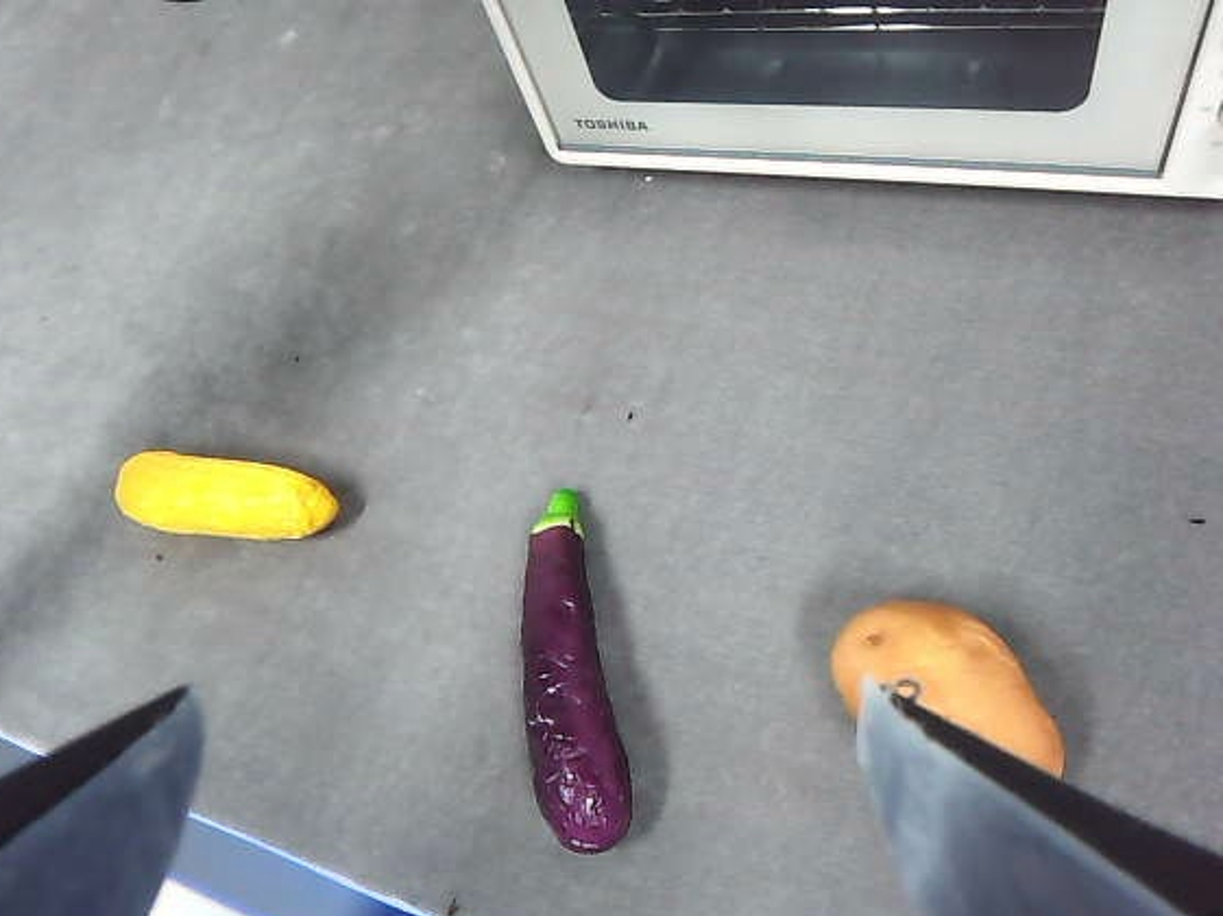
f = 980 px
Estimate the physical length of the corn cob at (225, 493) from the picture. A rough figure will do.
=> ~13 cm
What's the depth of the potato at (945, 679) in this frame? A rough figure will do.
=> ~35 cm
Give the depth of the corn cob at (225, 493) relative to the camera. A rough figure will do.
=> ~51 cm
How long is the eggplant at (570, 688), as best you can tell? A rough figure will do.
=> ~15 cm
